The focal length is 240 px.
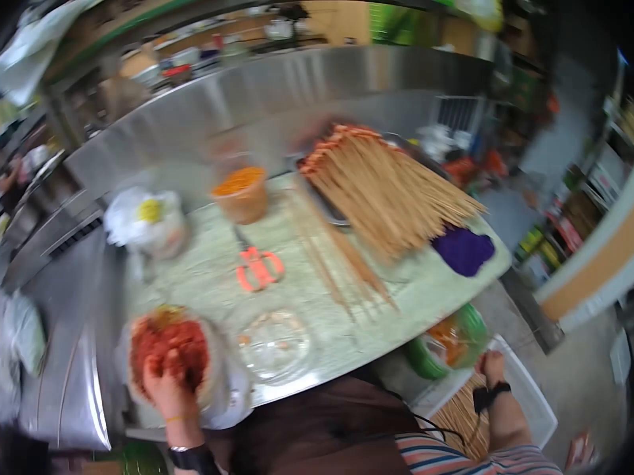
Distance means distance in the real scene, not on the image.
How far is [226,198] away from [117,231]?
0.28 metres

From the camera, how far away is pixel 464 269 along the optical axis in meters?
0.47

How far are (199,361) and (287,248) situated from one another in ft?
0.99

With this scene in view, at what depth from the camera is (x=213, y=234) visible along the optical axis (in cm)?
57.9

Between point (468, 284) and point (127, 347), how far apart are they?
28.96 inches

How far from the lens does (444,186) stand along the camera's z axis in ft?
1.82

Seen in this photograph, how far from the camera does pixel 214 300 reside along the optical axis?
1.594ft

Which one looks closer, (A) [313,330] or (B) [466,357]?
(A) [313,330]

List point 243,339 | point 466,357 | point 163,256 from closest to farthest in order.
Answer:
point 243,339
point 163,256
point 466,357

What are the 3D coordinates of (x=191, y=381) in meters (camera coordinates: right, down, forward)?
(-0.218, 0.251, 0.332)

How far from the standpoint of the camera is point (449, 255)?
0.49 metres

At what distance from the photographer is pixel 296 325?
0.43 meters

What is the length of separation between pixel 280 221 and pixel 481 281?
501 millimetres

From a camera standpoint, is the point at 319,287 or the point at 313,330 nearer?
the point at 313,330

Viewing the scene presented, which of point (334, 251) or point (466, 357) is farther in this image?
point (466, 357)

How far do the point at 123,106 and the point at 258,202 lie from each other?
46.3 centimetres

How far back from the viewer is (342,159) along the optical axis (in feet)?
1.94

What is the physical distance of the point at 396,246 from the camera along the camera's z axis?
1.446ft

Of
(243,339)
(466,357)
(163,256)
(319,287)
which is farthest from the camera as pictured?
(466,357)

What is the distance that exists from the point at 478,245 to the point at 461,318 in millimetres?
416

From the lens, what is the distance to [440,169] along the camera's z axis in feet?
2.05

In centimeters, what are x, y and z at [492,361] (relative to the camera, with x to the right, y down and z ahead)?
(46.9, 31.4, 45.4)

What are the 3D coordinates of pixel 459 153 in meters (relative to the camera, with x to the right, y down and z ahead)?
(0.753, -0.448, 1.073)
